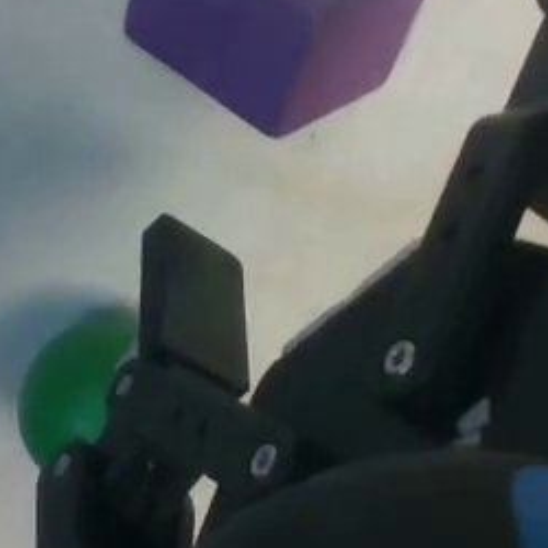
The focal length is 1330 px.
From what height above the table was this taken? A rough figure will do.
approximately 242 millimeters

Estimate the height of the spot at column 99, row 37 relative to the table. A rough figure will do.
approximately 0 millimeters

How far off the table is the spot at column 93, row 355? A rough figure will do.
approximately 24 millimeters

